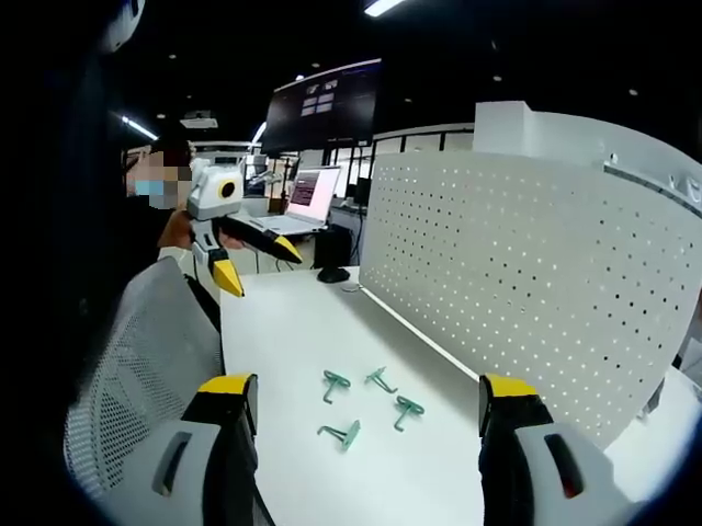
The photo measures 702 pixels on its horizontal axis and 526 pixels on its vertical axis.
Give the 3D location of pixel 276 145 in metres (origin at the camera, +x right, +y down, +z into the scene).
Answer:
(-0.383, -0.545, 0.868)

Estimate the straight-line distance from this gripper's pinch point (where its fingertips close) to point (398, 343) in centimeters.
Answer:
32.5

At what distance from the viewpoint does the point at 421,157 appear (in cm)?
42.6

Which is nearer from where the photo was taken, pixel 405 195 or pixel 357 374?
pixel 357 374

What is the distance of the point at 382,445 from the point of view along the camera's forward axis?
221mm

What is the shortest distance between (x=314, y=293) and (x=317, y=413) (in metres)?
0.360

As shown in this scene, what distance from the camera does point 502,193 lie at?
0.951 ft

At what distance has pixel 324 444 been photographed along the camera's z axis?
214mm

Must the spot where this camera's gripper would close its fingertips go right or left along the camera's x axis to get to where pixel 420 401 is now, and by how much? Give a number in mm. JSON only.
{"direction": "right", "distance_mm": 73}

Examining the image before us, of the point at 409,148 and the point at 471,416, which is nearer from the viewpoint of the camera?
the point at 471,416

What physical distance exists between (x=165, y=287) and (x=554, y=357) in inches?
21.91

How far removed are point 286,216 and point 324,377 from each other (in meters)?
0.856

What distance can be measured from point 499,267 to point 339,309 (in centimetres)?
35.3

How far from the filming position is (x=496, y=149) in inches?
87.12

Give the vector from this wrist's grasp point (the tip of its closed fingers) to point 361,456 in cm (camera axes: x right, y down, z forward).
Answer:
(-1.4, 16.2, 7.6)

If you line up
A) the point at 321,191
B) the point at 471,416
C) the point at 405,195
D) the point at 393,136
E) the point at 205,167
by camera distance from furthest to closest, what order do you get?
the point at 393,136 > the point at 321,191 > the point at 405,195 > the point at 471,416 > the point at 205,167

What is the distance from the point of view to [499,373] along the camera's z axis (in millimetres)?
305

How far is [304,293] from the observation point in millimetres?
580

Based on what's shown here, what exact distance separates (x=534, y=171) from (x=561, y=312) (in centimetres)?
19.7

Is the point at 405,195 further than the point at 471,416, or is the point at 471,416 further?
the point at 405,195

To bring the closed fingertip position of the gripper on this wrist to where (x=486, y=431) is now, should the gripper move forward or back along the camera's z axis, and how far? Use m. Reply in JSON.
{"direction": "back", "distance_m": 0.059}

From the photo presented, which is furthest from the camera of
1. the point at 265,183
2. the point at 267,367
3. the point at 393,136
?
the point at 393,136

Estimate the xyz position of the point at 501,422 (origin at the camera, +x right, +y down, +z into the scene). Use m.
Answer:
(0.051, 0.057, 0.061)

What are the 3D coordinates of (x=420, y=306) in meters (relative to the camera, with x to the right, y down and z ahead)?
(0.116, 0.077, 0.463)

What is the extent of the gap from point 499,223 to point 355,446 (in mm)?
363

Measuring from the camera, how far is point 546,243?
0.786 feet

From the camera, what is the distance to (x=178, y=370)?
0.191 meters
